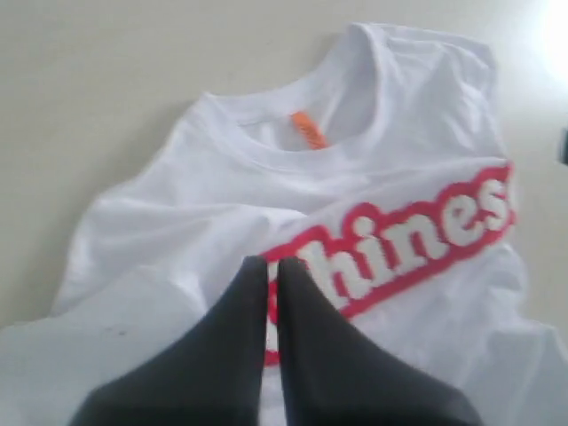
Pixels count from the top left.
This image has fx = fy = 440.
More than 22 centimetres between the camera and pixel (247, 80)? Yes.
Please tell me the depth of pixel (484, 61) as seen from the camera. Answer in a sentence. Pixel (484, 61) appears at a camera distance of 44.1 centimetres.
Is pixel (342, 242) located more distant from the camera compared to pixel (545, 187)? No.
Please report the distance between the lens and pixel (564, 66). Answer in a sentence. The distance from the camera to pixel (564, 66) is 49.2 centimetres.
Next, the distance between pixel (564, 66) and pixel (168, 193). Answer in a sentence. Measured point to point, pixel (564, 66) and pixel (168, 193) are 45.9 centimetres apart.
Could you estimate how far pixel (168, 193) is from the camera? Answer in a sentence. Looking through the camera, pixel (168, 193) is about 30.1 centimetres away.
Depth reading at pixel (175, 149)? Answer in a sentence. Pixel (175, 149) appears at a camera distance of 31.4 centimetres.
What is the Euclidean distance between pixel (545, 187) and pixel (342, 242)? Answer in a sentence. The distance of pixel (545, 187) from pixel (342, 242) is about 25.4 centimetres.
